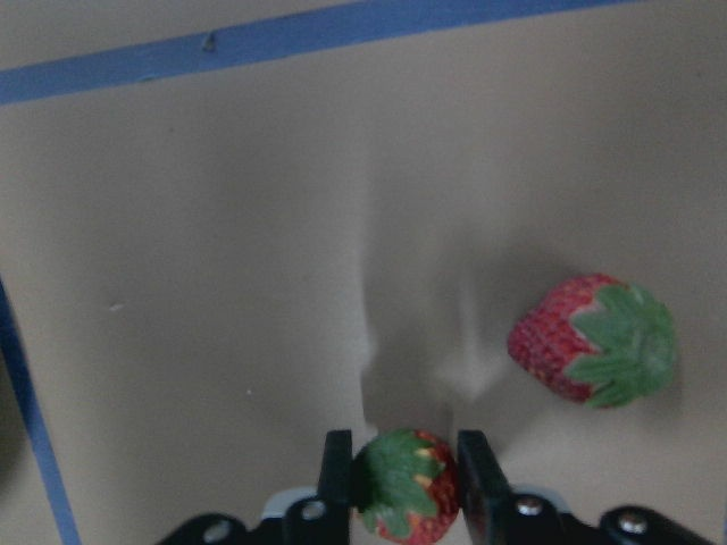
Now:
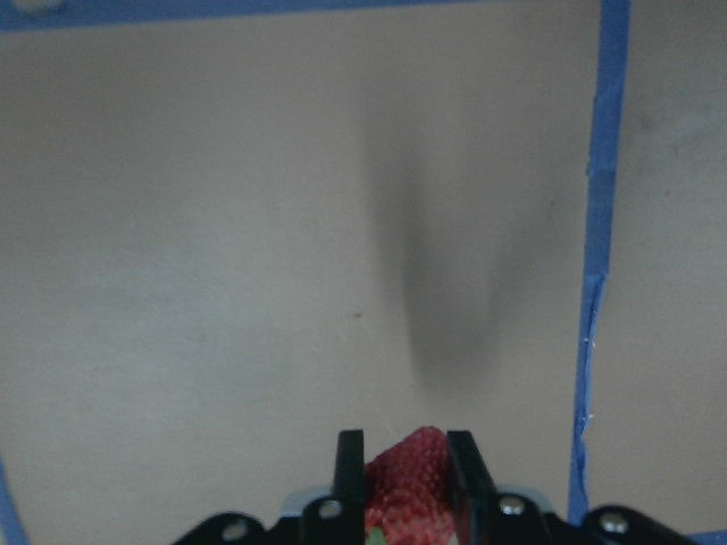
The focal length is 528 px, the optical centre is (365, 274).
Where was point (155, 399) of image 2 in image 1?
out of view
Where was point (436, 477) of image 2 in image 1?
moved
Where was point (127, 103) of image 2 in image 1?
out of view
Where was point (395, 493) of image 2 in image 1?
moved
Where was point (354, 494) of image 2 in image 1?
on the gripper
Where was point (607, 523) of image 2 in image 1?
on the gripper
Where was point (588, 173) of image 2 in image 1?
out of view
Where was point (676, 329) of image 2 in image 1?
out of view
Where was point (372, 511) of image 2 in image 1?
moved
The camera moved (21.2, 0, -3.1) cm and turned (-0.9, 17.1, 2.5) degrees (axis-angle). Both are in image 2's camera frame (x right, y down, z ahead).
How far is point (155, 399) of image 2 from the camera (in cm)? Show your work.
Match in image 1: out of view, so can't triangulate
Depth ≈ 20.6 cm
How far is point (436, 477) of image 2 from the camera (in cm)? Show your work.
Match in image 1: it moved, so can't triangulate
Depth ≈ 13.9 cm
